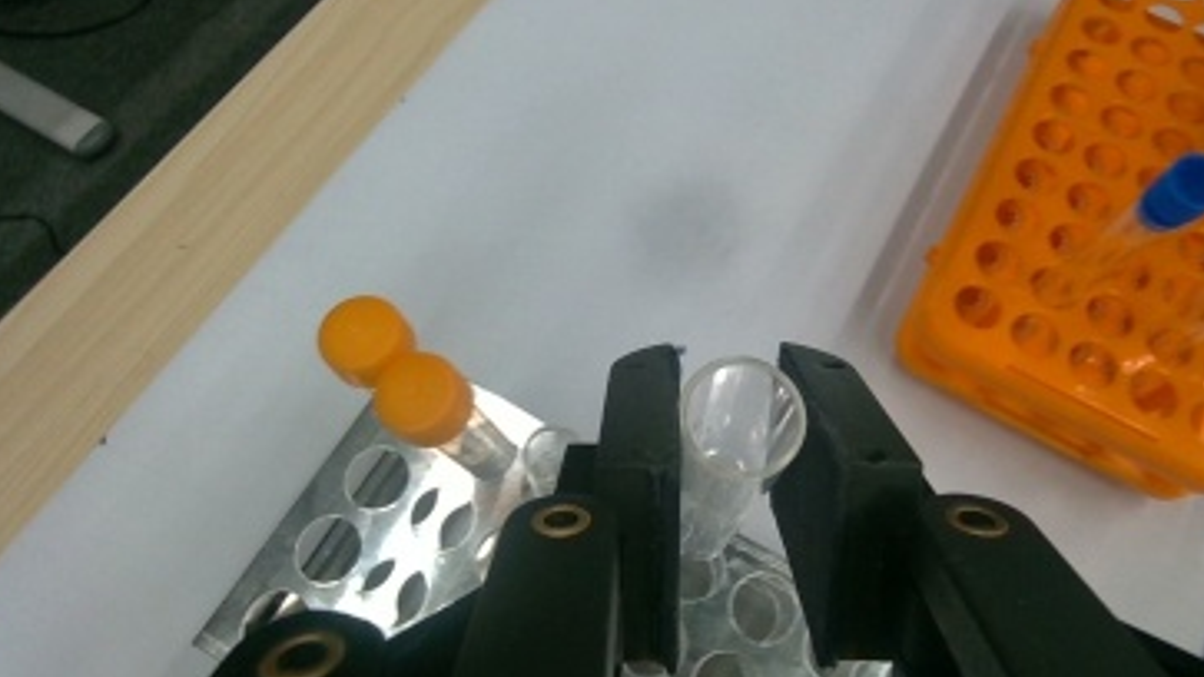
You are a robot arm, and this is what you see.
Distance of the blue cap at [1189, 190] from the lens? A rough figure will do. Say it as you would aloud.
=> One hundred eighty-eight millimetres.
How far into the scene is the orange-capped tube at [363, 333], counting from the camera? A rough figure will do. Say it as you would aloud.
=> One hundred seventy millimetres.
8.3 millimetres of clearance, enough for the orange-capped tube at [363, 333]?
=> No.
Give me the range from the camera to the orange rack. A rough figure will do. Say it as you would aloud.
=> Three hundred thirteen millimetres.
